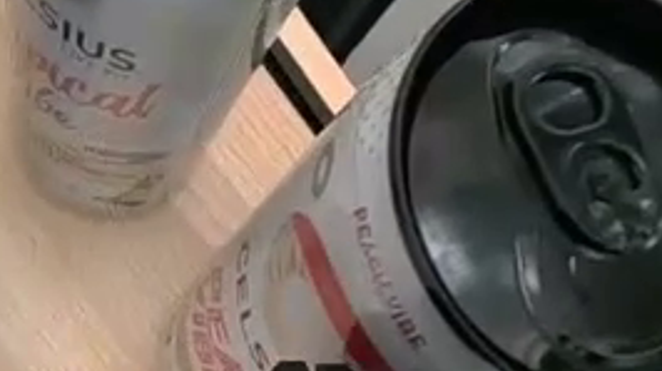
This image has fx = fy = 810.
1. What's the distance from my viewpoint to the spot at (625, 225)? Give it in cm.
~9.8 centimeters.
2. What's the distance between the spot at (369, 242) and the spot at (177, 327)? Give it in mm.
~125 millimeters.
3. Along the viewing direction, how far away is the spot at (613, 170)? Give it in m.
~0.100 meters.
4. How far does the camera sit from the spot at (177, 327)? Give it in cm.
~21.4 centimeters.
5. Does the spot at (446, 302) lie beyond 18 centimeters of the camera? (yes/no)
No.
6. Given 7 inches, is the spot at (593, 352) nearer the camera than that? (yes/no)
Yes.
